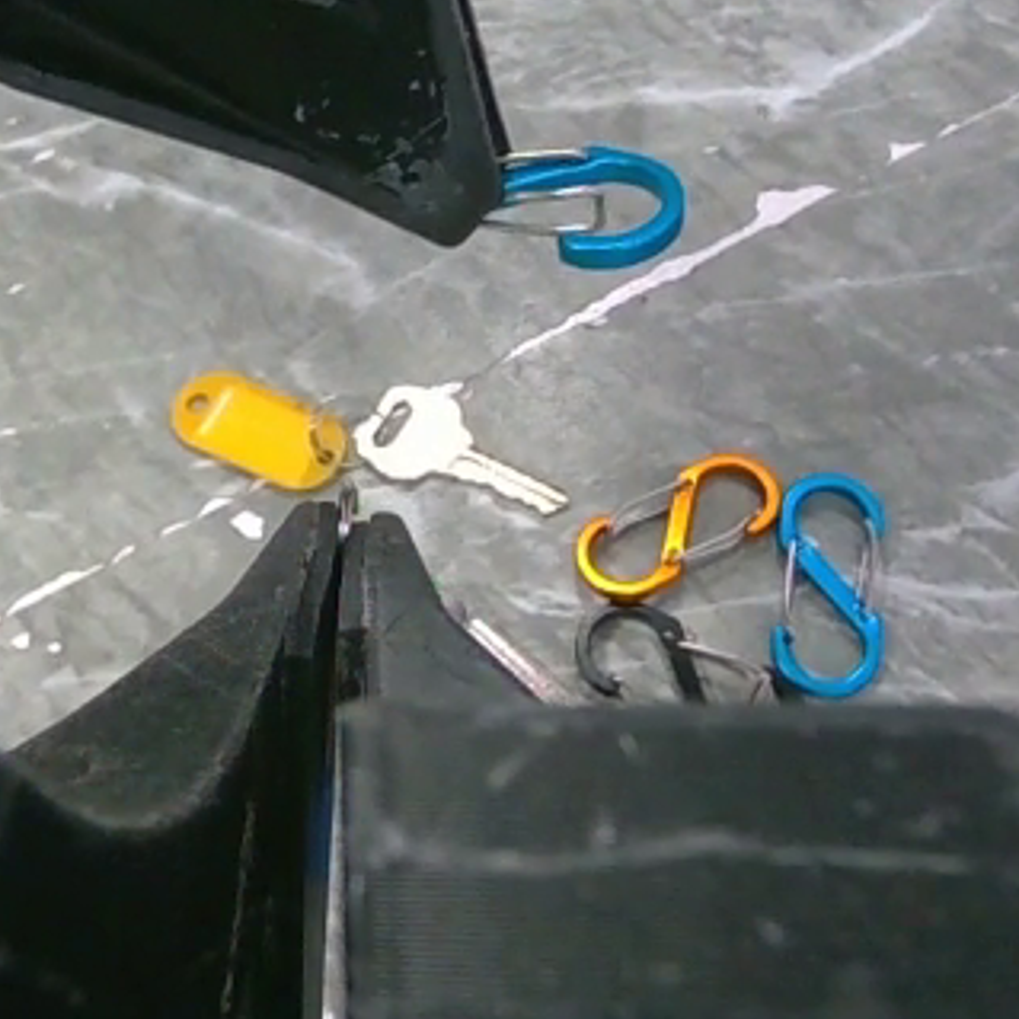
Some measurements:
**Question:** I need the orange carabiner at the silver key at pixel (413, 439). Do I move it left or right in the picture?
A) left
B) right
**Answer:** A) left

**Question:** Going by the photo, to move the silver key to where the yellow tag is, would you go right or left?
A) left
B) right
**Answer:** A) left

